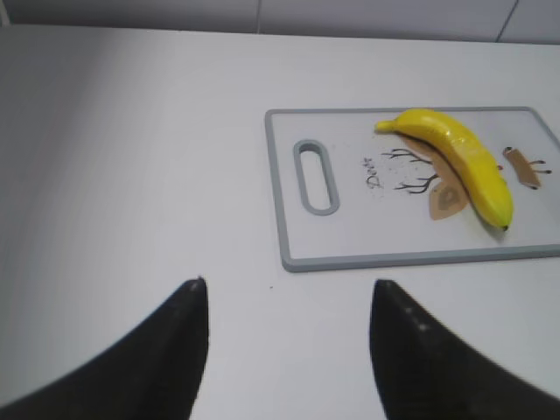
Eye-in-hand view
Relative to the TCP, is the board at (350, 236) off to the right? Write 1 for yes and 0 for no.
1
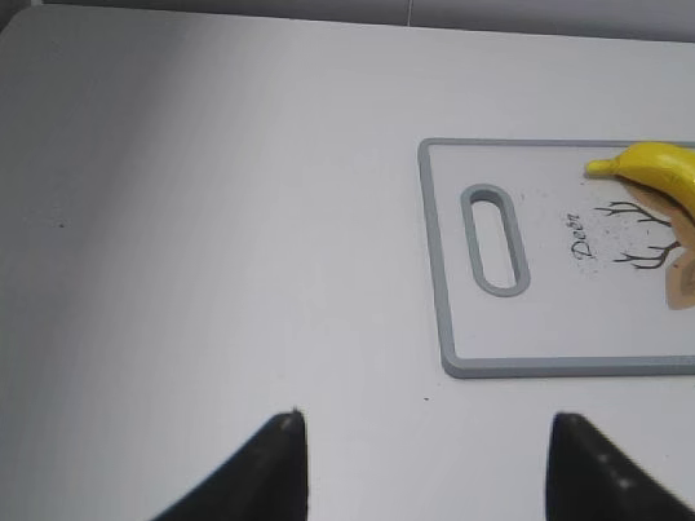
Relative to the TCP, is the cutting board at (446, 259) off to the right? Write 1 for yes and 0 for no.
1
